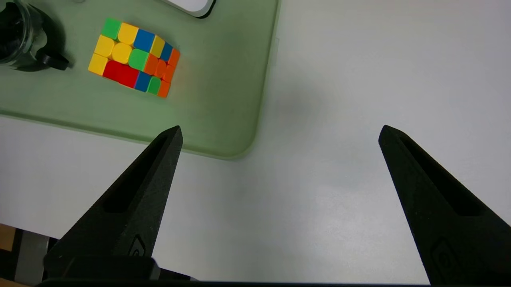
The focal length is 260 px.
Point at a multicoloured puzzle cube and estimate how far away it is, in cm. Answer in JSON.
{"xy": [135, 59], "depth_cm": 24.0}
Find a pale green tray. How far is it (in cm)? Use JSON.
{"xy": [70, 99], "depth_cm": 31.5}
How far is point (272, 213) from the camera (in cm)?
28.1
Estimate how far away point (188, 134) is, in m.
0.292
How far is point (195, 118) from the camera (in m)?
0.291
